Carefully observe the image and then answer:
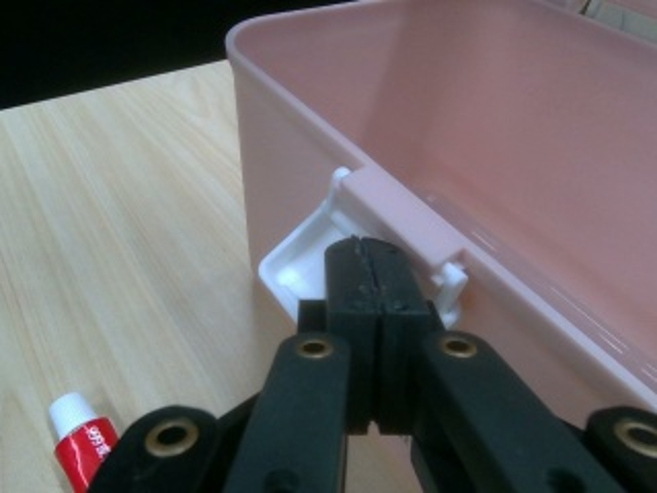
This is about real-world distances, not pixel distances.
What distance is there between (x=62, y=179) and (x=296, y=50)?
19.2 centimetres

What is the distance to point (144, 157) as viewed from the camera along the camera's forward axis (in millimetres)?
308

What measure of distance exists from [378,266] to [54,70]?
40.8cm

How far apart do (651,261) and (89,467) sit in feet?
0.846

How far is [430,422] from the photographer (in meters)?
0.067

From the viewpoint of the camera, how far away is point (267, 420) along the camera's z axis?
0.055 meters

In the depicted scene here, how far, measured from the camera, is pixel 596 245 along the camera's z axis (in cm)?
23.4

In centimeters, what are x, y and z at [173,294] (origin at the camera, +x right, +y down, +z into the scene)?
(-8.2, 2.5, 23.4)

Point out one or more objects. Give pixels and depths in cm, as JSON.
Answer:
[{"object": "white cap", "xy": [72, 409], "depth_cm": 17.2}, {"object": "white latch", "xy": [313, 255], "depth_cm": 11.9}]

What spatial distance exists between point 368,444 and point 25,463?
138mm

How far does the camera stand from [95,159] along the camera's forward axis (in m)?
0.300

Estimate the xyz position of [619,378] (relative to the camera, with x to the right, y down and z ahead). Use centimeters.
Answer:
(4.2, 1.9, 6.6)

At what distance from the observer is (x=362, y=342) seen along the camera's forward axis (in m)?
0.073

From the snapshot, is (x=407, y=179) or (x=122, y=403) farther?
(x=407, y=179)

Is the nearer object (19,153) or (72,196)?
(72,196)

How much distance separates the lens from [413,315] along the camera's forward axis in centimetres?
7.3

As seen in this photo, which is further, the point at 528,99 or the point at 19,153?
the point at 19,153

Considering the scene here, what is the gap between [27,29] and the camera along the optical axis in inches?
13.88
